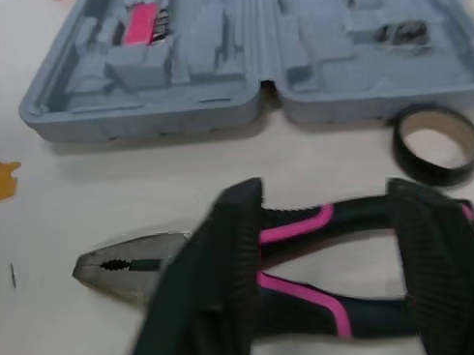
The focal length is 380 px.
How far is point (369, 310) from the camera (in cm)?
13.2
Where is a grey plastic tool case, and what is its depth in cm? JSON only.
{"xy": [286, 11], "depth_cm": 26.3}
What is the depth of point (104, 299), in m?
0.14
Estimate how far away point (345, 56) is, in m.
0.23
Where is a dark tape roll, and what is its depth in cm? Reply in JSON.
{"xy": [439, 118], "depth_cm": 19.0}
